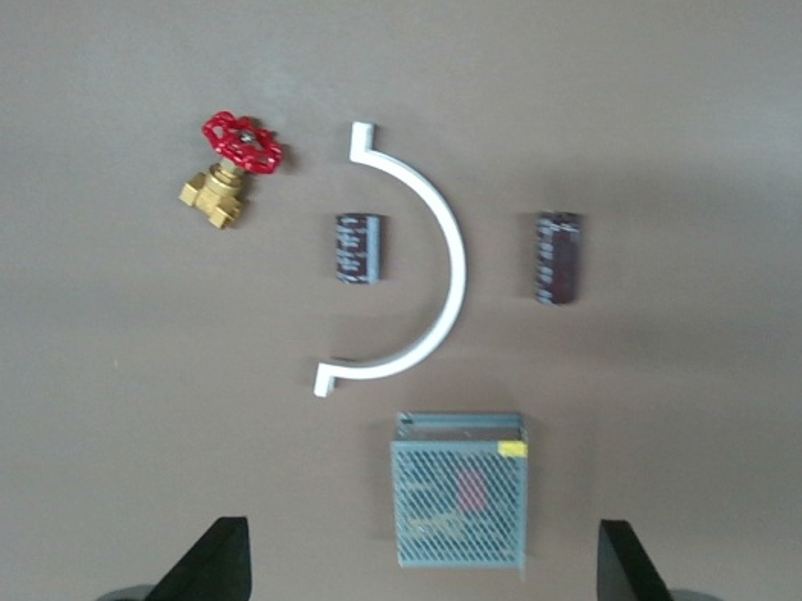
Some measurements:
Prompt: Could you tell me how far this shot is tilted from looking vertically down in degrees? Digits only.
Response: 16

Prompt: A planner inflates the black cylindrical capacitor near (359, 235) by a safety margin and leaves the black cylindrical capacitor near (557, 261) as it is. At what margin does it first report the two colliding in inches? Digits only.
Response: 4

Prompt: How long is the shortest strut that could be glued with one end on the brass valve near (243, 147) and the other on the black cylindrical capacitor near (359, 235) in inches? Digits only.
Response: 2

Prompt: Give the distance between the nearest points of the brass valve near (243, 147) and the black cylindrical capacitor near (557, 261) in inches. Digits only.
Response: 7

